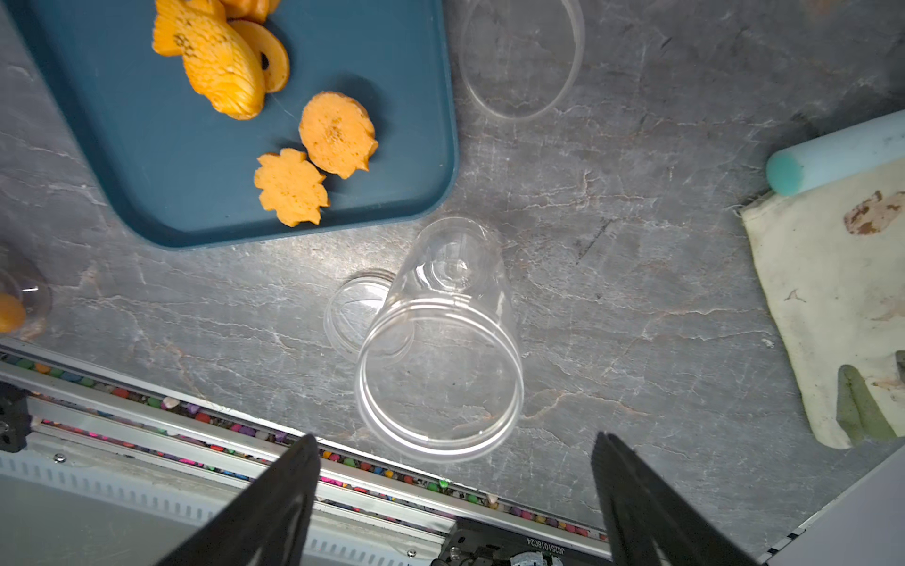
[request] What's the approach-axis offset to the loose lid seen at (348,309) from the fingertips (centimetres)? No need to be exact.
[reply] about 14 centimetres
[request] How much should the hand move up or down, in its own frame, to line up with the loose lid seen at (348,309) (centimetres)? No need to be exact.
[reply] 4 centimetres down
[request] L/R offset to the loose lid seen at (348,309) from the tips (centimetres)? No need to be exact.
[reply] 8 centimetres left
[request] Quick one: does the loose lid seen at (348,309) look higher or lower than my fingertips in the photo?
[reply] higher
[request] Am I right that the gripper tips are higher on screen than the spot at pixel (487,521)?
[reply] yes
